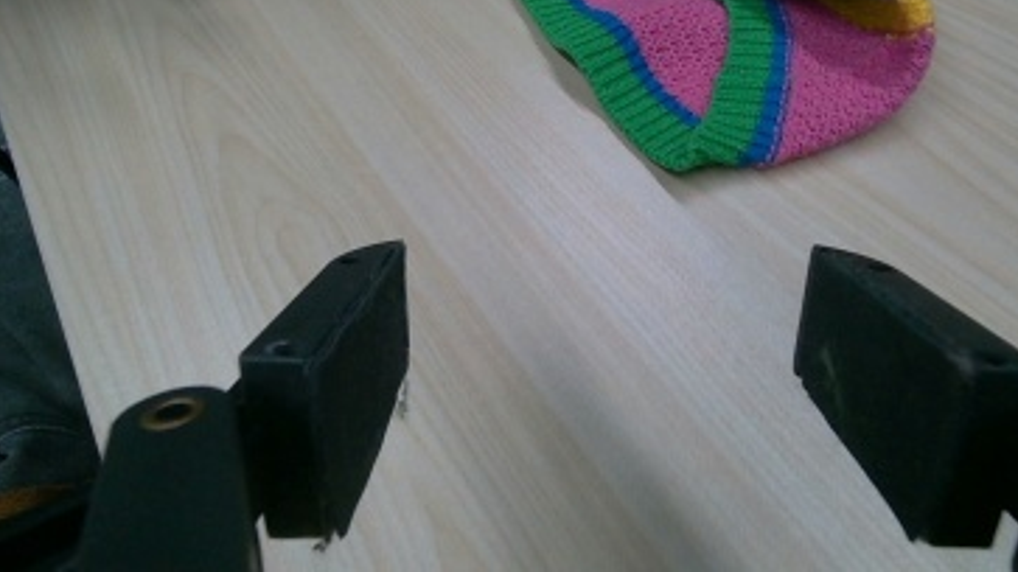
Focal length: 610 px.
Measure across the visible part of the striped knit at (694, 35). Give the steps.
Real size ≈ 12.2 cm
Opposite edges: (545, 35), (932, 35)
Apparent size = 932 − 545 = 387 px
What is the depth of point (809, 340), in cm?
9.8
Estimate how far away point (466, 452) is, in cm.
15.6
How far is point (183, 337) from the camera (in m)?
0.181
